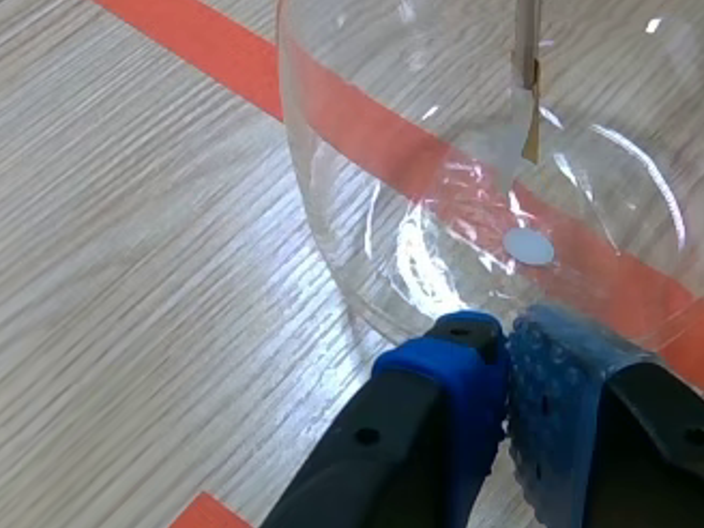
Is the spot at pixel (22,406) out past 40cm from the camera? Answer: no
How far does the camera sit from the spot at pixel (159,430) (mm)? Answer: 187mm
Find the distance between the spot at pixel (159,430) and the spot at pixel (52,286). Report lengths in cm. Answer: 5.2cm
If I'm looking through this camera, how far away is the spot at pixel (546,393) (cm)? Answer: 11.2cm
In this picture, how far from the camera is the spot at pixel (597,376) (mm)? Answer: 100mm
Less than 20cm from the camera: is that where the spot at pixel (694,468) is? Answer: yes
